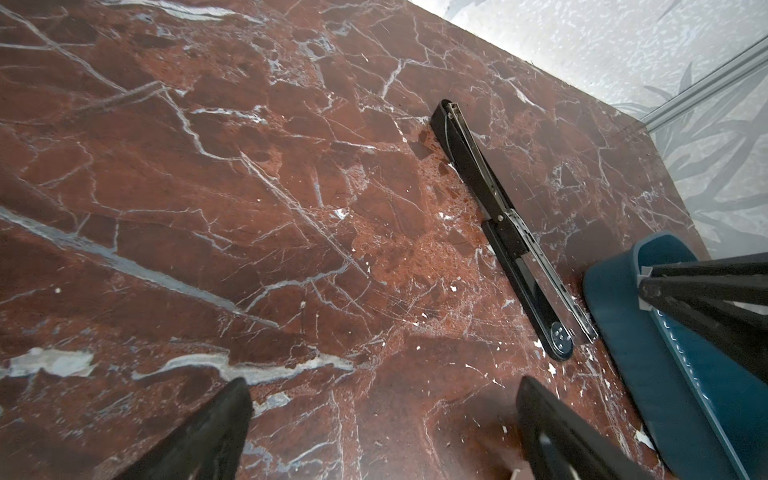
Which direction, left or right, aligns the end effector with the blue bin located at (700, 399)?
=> Right
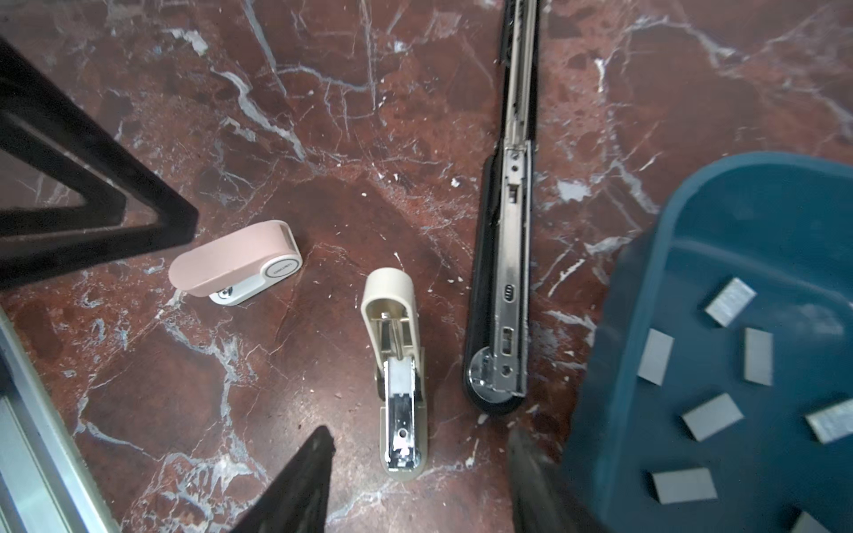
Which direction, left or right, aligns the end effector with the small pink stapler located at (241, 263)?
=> Left
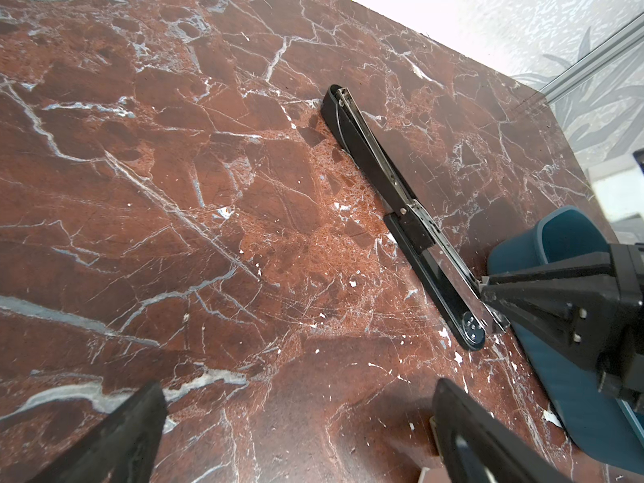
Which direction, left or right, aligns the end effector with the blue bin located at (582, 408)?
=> Right
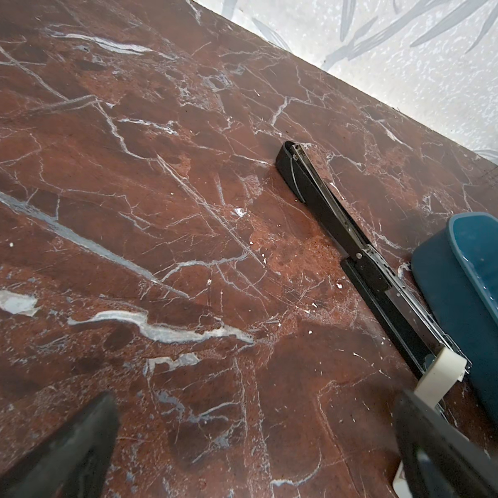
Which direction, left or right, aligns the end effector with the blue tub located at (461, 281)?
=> Right
